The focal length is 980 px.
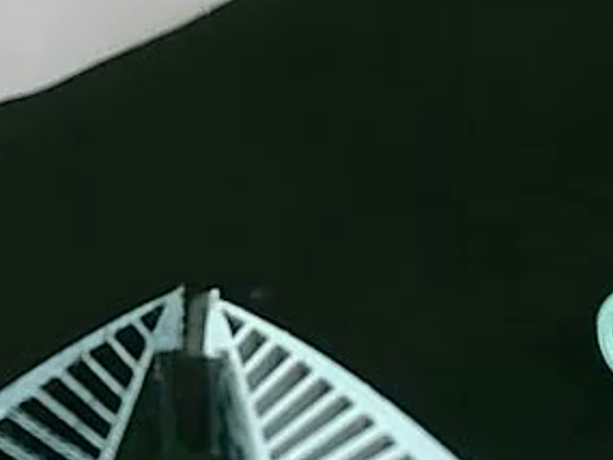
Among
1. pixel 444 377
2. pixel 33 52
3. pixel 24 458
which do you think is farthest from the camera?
pixel 33 52

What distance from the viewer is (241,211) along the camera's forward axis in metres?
0.387

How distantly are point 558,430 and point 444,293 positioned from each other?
0.062m

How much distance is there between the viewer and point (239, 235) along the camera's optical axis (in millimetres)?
381

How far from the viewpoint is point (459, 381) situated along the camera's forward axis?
1.066 feet

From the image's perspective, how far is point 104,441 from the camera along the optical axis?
4.22 inches

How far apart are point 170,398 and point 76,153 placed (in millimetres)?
315

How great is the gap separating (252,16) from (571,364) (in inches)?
8.70

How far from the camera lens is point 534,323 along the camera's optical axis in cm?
32.9

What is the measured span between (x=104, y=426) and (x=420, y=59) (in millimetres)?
321

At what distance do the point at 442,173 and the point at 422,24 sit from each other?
0.267 ft

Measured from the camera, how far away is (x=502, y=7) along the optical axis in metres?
0.416

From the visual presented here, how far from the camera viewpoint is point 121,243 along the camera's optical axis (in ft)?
1.283

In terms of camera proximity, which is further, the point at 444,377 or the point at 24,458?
the point at 444,377

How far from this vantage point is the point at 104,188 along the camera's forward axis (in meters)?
0.411

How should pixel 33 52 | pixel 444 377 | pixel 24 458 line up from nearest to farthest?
pixel 24 458 < pixel 444 377 < pixel 33 52

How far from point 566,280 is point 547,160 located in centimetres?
5.3

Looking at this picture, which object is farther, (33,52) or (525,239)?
(33,52)

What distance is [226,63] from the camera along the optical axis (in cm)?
43.5

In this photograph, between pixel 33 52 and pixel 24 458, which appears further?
pixel 33 52

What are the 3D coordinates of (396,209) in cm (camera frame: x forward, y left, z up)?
(36.9, -3.4, 0.8)

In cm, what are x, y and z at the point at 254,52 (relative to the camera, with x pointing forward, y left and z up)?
(43.5, 2.3, 8.0)

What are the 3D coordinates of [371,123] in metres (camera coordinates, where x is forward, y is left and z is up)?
(0.396, -0.026, 0.043)
